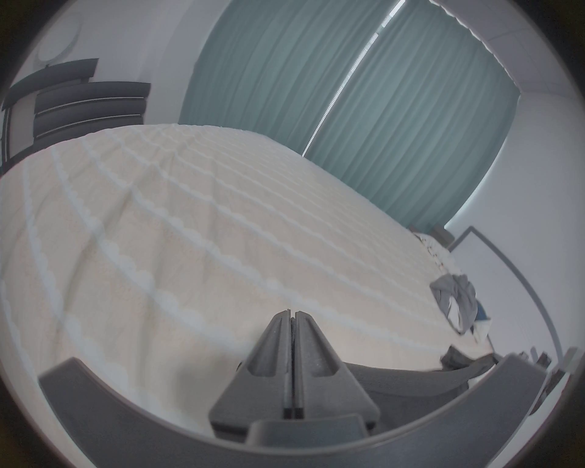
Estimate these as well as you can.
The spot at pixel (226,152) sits 41.6 centimeters from the camera.
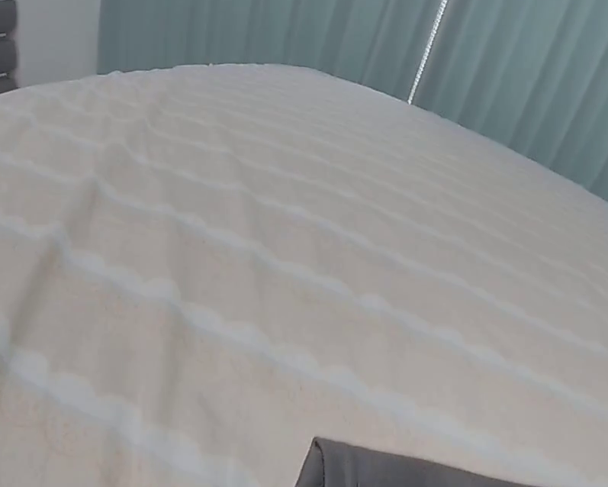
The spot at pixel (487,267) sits 35.1 centimeters from the camera.
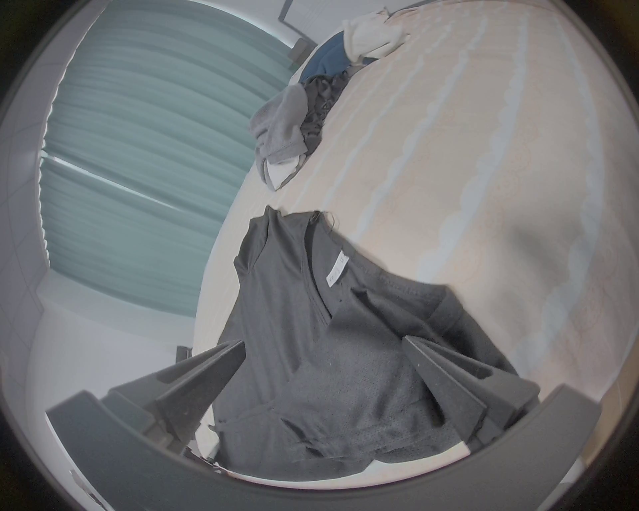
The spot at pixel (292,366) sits 16.4 centimeters from the camera.
